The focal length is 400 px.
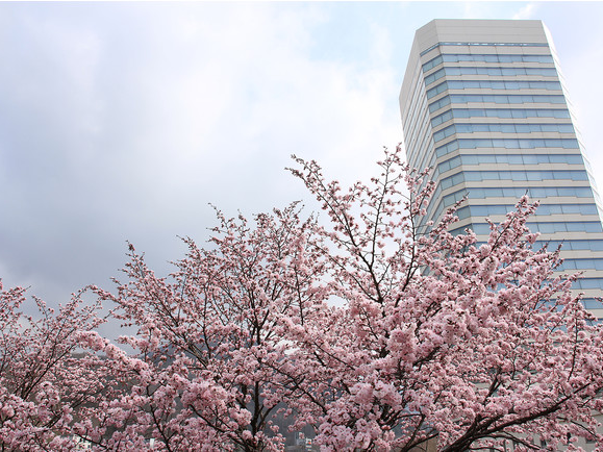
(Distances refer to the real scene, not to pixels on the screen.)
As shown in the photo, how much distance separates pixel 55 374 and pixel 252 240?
10.3 m

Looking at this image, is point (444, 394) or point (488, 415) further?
point (444, 394)

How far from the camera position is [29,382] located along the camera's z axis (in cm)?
1263

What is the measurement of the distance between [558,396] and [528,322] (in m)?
2.81

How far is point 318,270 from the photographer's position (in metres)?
9.94

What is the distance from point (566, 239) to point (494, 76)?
2289cm

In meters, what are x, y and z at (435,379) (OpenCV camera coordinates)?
(2.50, 2.86, 7.47)

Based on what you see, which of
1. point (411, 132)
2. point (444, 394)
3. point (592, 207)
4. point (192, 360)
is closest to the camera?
point (444, 394)

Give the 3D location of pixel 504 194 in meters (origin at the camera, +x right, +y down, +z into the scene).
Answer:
(22.99, -3.58, 45.31)

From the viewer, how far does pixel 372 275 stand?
29.4 feet

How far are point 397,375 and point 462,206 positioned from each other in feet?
135

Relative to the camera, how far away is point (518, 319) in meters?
9.13

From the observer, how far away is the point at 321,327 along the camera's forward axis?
30.1ft

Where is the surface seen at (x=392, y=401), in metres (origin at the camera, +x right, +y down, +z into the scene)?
(1.28, 2.48, 5.69)

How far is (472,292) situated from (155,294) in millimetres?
7760

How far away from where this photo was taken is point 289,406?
11.8m

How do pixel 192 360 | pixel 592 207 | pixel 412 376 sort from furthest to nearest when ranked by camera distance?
pixel 592 207
pixel 192 360
pixel 412 376

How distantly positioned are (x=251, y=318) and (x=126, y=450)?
3877 mm

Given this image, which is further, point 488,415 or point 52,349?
point 52,349

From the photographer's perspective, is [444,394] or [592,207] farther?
[592,207]

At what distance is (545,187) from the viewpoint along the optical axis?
46.1 meters

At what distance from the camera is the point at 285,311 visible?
10415mm

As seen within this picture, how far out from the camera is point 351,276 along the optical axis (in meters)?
9.28
